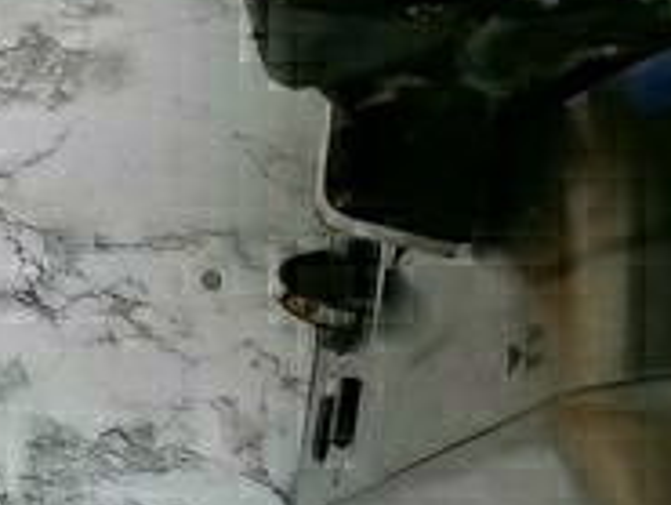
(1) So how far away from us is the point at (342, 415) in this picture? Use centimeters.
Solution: Approx. 24.4 cm
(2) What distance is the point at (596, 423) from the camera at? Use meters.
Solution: Approx. 0.159 m
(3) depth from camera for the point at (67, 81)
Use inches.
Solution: Approx. 12.8 in
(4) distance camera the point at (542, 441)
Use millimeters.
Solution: Approx. 166 mm
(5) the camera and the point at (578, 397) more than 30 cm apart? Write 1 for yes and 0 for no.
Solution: 0
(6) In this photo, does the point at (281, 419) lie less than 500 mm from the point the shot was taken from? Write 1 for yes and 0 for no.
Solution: 1
